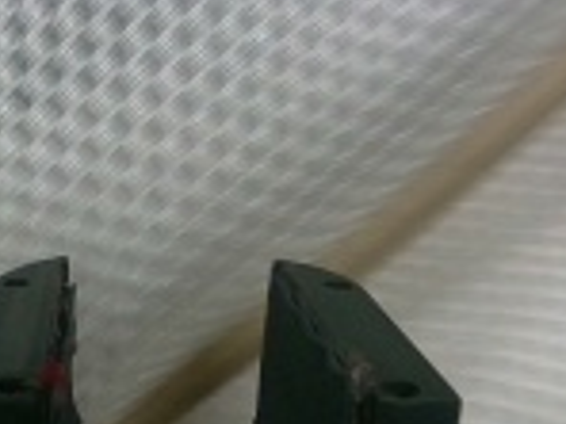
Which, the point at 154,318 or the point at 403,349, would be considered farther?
the point at 154,318

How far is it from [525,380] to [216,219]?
0.061 m

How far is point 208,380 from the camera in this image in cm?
14.3

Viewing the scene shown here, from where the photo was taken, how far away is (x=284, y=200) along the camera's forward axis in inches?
5.32

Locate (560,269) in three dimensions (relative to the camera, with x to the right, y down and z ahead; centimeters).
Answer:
(4.9, 1.1, 16.7)

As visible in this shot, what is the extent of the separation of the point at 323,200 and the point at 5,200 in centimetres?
5.1

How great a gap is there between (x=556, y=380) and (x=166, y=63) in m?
0.086

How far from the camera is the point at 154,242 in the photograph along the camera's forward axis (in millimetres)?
130

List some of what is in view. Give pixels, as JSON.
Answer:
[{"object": "mesh laundry bag", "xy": [105, 78]}]

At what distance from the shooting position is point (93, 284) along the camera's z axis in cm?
12.5

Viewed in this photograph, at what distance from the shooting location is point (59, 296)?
0.096m

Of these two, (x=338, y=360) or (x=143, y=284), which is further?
(x=143, y=284)

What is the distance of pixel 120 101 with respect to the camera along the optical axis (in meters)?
0.133

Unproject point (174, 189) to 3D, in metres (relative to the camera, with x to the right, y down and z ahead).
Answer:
(-0.018, -0.004, 0.136)

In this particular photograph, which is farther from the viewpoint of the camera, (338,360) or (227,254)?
(227,254)

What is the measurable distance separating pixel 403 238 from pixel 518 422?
0.039m

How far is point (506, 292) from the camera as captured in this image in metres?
0.163

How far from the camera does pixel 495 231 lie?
17.1 centimetres
